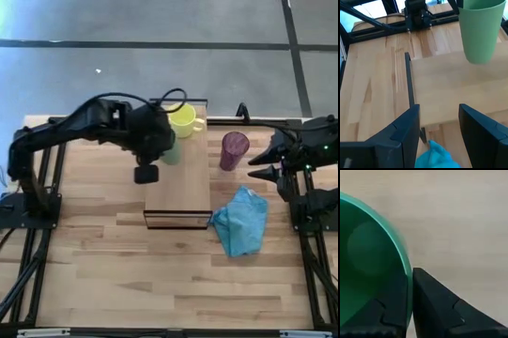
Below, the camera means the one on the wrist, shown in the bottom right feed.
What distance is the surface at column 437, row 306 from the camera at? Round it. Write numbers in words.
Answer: Seven centimetres
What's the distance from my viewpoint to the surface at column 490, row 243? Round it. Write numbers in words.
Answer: Twenty-six centimetres
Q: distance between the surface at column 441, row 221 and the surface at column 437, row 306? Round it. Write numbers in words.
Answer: Twenty centimetres
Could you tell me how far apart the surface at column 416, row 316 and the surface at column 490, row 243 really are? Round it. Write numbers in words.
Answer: Nineteen centimetres
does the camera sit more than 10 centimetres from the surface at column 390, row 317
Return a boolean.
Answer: False
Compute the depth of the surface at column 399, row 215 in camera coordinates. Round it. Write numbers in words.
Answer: Twenty-seven centimetres
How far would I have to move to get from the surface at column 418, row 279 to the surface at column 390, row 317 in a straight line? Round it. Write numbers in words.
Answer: Three centimetres
